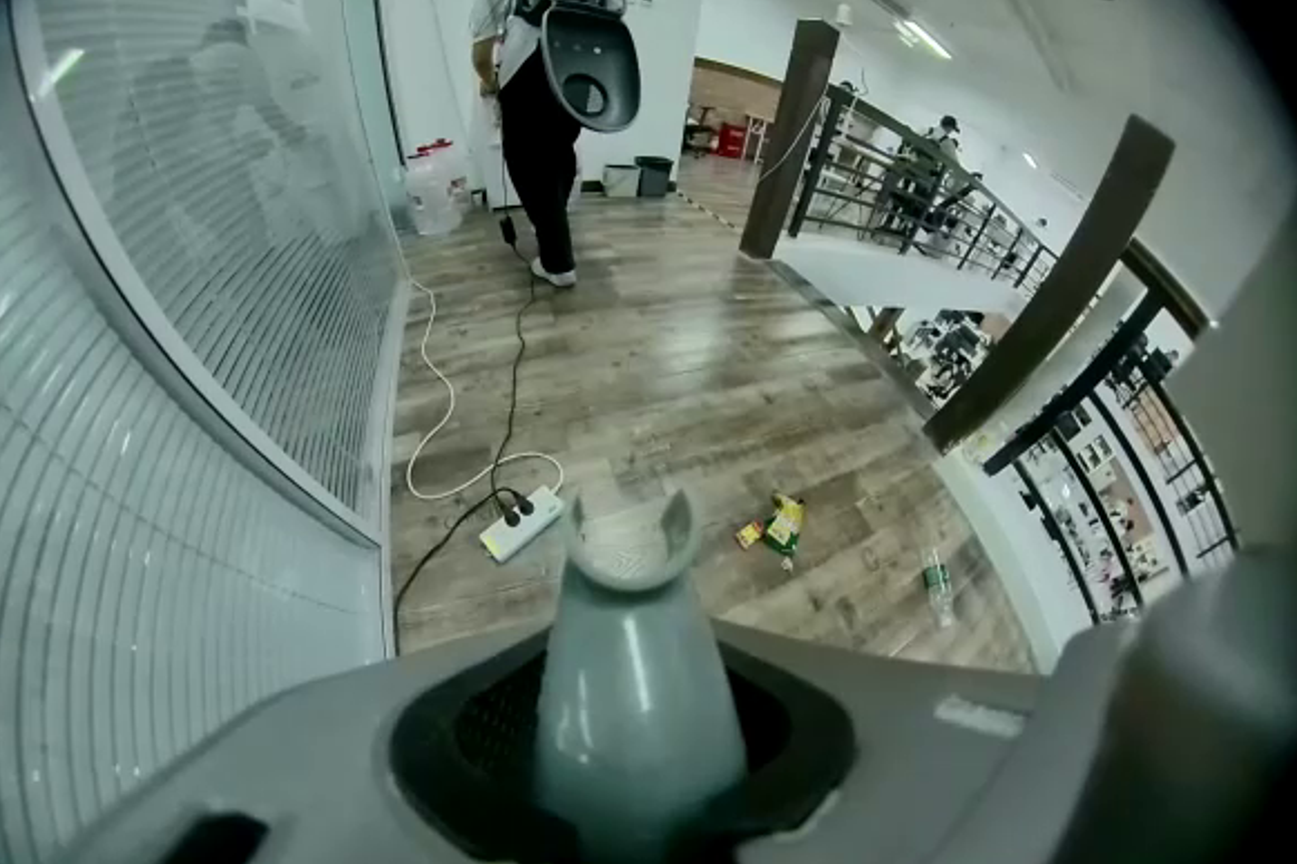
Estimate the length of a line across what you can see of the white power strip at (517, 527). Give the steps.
Physical size ≈ 19.7 cm
Opposite edges: (490, 550), (556, 497)
Size in pixels = √((556 − 490)² + (550 − 497)²) = 85 px
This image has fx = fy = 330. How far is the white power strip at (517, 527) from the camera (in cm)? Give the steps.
Distance = focal length × physical size ÷ size in pixels = 330 × 19.7 ÷ 85 = 76.5 cm
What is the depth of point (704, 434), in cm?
96.6
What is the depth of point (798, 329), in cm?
132.4
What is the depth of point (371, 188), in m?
0.930
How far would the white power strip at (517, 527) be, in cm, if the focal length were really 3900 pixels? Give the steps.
Distance = focal length × physical size ÷ size in pixels = 3900 × 19.7 ÷ 85 = 903.9 cm
